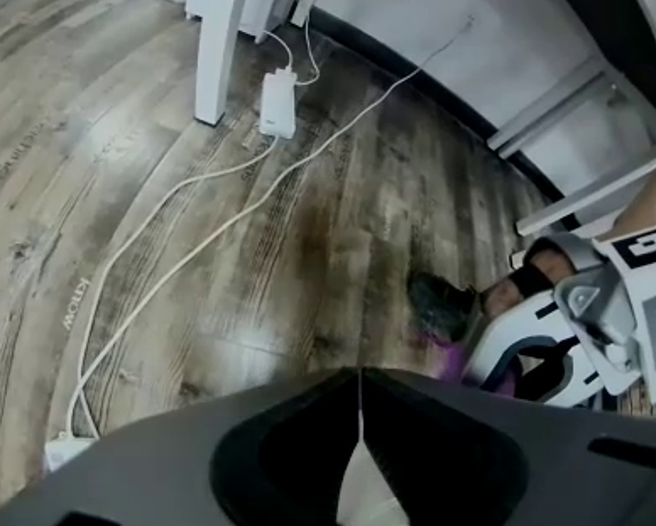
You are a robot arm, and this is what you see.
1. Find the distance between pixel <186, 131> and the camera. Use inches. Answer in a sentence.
Relative to the camera, pixel <186, 131> sits at a depth of 19.2 inches.
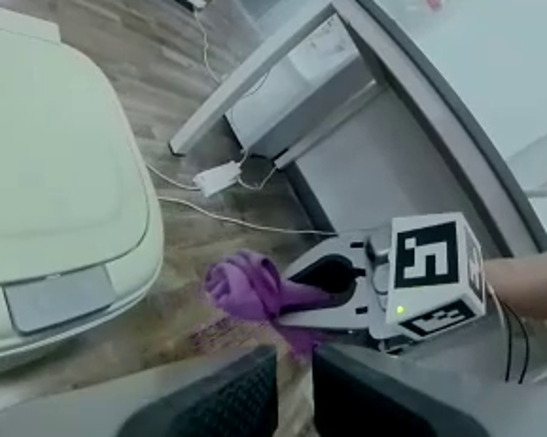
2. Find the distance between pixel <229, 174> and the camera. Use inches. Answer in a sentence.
Relative to the camera, pixel <229, 174> sits at a depth of 41.2 inches.
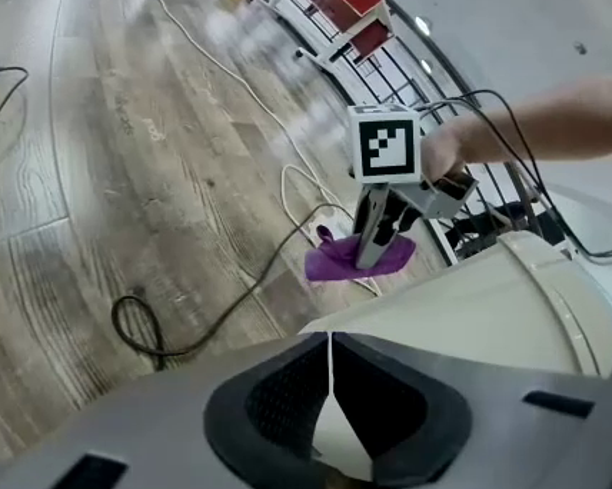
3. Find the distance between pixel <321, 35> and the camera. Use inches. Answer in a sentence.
Relative to the camera, pixel <321, 35> sits at a depth of 69.7 inches.
